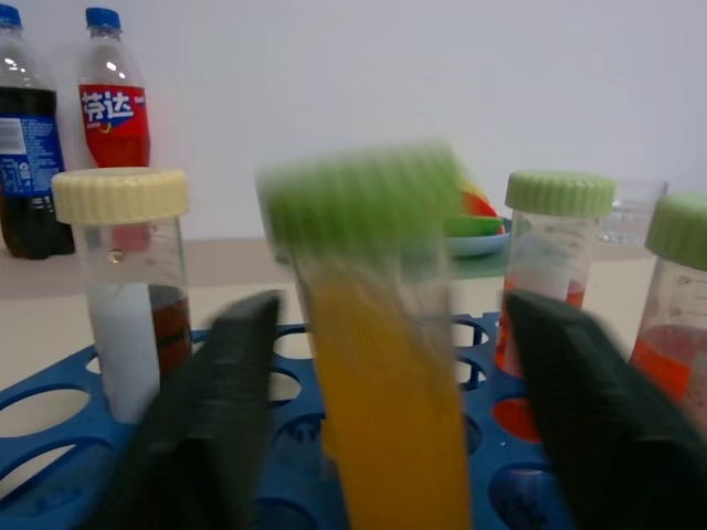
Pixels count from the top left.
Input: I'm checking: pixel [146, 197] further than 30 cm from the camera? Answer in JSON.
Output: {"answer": false}
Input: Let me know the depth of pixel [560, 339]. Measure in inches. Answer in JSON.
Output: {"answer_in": 3.1}
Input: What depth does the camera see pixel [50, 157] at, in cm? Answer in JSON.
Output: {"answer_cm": 45.0}
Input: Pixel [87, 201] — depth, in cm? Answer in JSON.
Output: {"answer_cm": 12.0}
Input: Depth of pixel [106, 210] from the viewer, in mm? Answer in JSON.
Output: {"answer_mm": 120}
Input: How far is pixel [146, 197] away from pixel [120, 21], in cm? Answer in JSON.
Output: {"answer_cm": 45.6}
